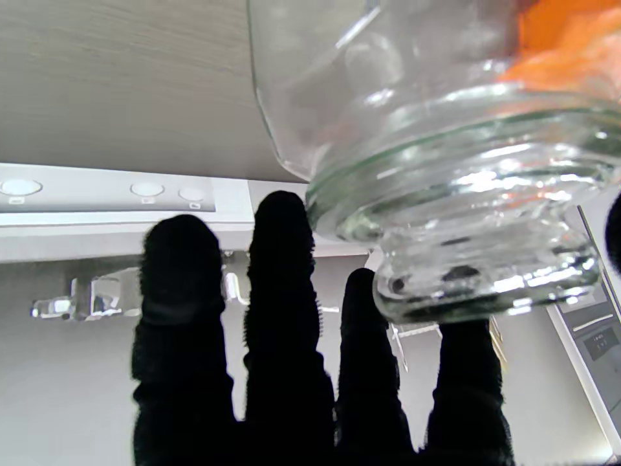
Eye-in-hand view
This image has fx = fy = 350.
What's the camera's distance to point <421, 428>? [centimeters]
I'd estimate 39.5 centimeters.

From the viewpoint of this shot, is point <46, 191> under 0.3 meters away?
no

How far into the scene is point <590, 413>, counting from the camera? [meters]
Point <590, 413> sits about 0.579 meters away.

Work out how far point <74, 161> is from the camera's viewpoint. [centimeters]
It's 35.7 centimeters away.

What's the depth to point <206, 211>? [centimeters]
The camera is 40.4 centimeters from point <206, 211>.

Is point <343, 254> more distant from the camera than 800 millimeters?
no

